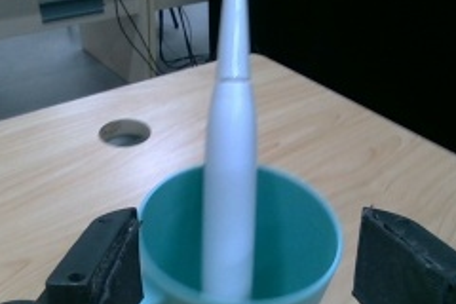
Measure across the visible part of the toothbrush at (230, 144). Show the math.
True span ~ 2.0 cm
Endpoints: (208, 144), (255, 144)
Span in pixels = 255 - 208 = 47 px
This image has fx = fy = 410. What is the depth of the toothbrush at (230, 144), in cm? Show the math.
Distance from the camera = focal length * true span / span in pixels = 410 * 2.0 / 47 = 17.4 cm
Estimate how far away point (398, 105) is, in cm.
91.9
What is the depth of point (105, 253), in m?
0.079
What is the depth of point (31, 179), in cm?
33.8
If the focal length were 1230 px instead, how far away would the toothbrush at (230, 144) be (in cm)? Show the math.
Distance from the camera = focal length * true span / span in pixels = 1230 * 2.0 / 47 = 52.3 cm
